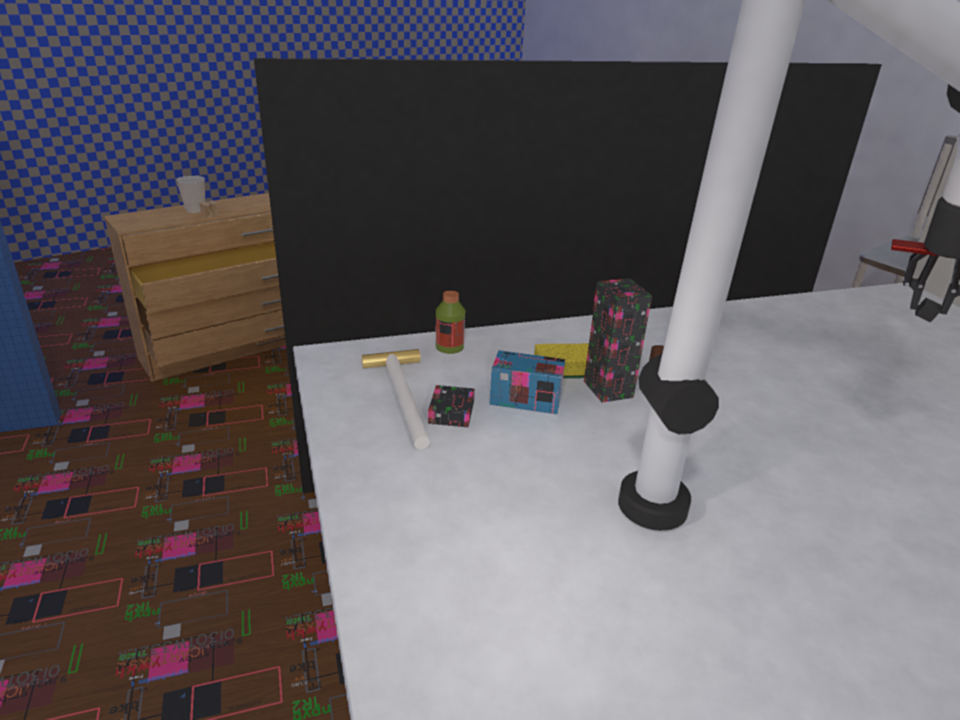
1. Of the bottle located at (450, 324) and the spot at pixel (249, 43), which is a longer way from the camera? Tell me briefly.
The spot at pixel (249, 43) is further away.
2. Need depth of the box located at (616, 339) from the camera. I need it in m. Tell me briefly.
1.18 meters, roughly.
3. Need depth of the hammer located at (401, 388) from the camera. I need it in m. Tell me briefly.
I'd say 1.21 meters.
